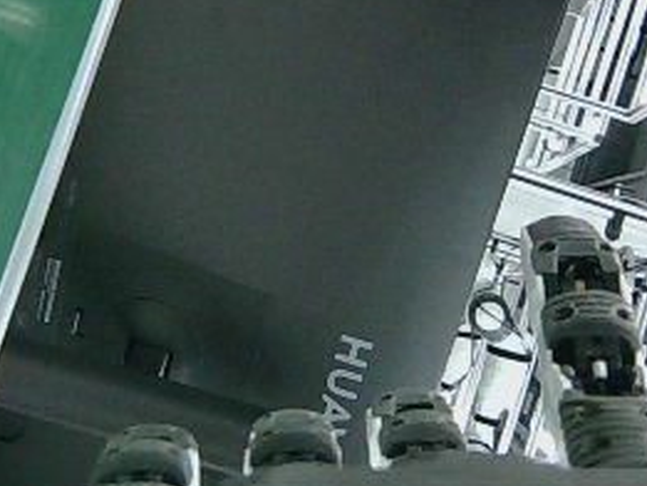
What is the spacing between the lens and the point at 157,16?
2.036ft

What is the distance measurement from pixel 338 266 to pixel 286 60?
11.4cm

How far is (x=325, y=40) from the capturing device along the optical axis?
601 mm

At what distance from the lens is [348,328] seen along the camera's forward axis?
2.061 feet

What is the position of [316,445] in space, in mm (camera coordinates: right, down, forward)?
(-1, 39, 226)

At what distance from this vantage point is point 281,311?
0.635 meters

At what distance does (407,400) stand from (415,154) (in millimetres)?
395

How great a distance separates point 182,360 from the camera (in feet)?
2.151

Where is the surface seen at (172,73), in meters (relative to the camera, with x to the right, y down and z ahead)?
(-0.083, -0.093, 0.626)

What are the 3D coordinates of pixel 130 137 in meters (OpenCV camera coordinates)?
(-0.107, -0.059, 0.639)

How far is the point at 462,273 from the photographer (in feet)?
2.000

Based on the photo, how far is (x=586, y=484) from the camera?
118 mm

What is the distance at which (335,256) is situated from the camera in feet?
2.040

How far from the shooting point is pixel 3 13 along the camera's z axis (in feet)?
0.747

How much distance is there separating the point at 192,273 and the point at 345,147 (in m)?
0.114
